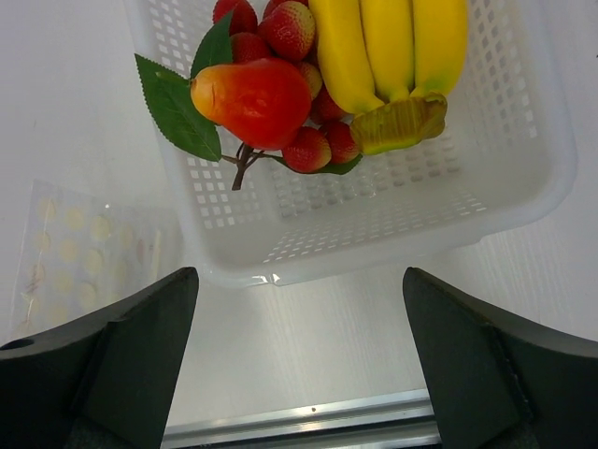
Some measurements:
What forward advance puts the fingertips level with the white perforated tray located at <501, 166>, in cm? Estimated 12.4 cm.
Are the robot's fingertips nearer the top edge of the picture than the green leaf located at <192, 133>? No.
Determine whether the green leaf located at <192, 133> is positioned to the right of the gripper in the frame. No.
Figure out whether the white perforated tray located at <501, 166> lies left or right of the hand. Going by the photo, right.
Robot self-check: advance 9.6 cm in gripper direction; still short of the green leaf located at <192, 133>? Yes.
